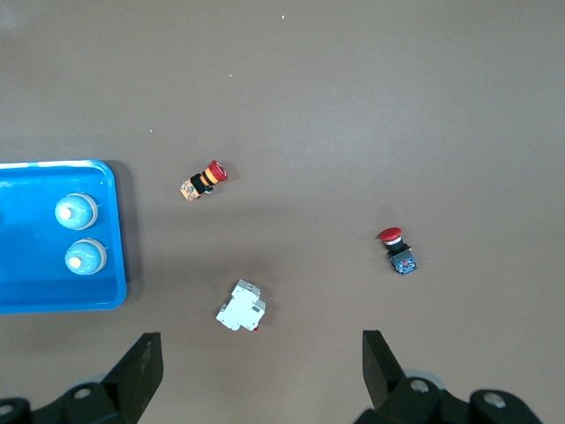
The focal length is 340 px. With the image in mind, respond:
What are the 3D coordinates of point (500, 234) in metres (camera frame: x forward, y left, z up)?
(0.600, -0.382, -0.037)

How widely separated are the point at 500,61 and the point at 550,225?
0.298 meters

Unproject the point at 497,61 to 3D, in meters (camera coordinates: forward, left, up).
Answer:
(0.561, -0.353, 0.252)

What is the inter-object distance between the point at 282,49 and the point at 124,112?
0.954 feet

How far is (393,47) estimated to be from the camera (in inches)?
22.11

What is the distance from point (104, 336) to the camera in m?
0.643

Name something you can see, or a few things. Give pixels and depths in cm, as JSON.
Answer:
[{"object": "white block", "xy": [240, 306], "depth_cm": 59.2}]

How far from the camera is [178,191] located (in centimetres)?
60.3

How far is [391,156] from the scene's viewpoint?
1.924 feet

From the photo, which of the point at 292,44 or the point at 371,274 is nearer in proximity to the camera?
the point at 292,44

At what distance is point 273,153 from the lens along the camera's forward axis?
0.590 m

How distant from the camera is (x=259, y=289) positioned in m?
0.624

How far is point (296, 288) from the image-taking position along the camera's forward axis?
622 mm

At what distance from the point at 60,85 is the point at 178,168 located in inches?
9.65

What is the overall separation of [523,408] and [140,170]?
61.1cm

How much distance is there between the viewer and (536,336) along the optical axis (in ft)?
2.049

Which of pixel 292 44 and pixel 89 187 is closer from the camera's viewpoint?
pixel 292 44

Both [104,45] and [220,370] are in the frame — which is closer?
[104,45]
